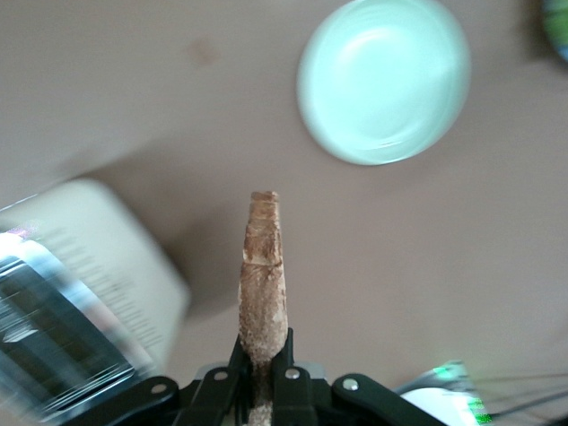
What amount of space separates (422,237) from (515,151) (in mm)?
178

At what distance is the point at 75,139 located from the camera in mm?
456

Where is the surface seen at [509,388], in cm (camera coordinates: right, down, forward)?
(42.6, 33.3, 64.3)

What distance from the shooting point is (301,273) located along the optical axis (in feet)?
1.778

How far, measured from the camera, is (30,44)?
0.417 metres

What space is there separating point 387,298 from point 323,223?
0.567 feet

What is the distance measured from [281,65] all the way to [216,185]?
0.180m

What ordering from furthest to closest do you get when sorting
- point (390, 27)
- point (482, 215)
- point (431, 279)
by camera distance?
point (431, 279), point (482, 215), point (390, 27)

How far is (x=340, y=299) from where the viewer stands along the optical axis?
56.2 cm

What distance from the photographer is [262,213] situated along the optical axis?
0.149m

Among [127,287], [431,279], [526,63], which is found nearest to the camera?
[127,287]

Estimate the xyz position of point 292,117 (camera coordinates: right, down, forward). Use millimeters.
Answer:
(12, -126, 461)

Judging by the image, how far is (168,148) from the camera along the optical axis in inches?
18.35

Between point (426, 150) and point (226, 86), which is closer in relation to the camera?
point (226, 86)

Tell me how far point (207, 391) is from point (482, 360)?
2.213 feet

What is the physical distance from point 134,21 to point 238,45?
12.5 centimetres

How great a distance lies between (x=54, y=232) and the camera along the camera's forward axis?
33.9 cm

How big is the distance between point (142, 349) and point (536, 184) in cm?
57.6

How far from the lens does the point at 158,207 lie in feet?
1.617

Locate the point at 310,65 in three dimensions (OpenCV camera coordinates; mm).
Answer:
(34, -185, 434)

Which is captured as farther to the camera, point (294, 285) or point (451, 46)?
point (294, 285)

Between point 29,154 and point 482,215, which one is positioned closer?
point 29,154

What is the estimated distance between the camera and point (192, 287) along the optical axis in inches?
21.28
